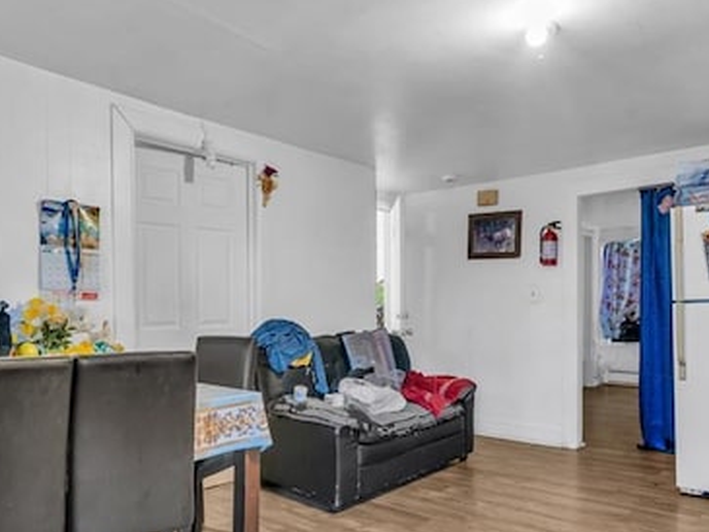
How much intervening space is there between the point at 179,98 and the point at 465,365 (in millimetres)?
3383

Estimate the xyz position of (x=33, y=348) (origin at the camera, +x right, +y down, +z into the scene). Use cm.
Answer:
(-108, 28, 197)

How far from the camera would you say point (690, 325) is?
3426 millimetres

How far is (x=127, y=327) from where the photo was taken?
124 inches

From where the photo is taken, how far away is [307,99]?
131 inches

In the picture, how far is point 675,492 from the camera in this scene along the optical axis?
3.42m

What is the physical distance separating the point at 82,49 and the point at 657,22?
243 centimetres

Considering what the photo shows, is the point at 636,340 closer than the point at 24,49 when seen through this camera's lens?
No

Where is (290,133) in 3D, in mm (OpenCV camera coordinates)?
(-425, -879, 3978)

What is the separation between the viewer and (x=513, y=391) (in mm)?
4974

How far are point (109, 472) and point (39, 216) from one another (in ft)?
5.25

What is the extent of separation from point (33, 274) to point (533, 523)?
278cm

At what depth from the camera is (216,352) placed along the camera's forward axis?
9.33ft

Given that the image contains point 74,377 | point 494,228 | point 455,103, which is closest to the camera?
point 74,377

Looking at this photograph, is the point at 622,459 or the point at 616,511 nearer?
the point at 616,511

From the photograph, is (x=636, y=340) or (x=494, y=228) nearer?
(x=494, y=228)

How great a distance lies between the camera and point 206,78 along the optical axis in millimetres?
3033

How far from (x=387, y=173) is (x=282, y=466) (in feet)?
8.84

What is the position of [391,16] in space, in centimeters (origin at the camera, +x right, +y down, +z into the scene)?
(15, -97, 236)

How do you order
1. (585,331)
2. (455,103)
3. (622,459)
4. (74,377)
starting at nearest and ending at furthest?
1. (74,377)
2. (455,103)
3. (622,459)
4. (585,331)

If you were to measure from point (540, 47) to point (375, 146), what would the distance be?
1815 millimetres

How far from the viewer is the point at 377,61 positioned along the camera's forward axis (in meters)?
2.79

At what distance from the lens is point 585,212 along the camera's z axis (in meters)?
7.30
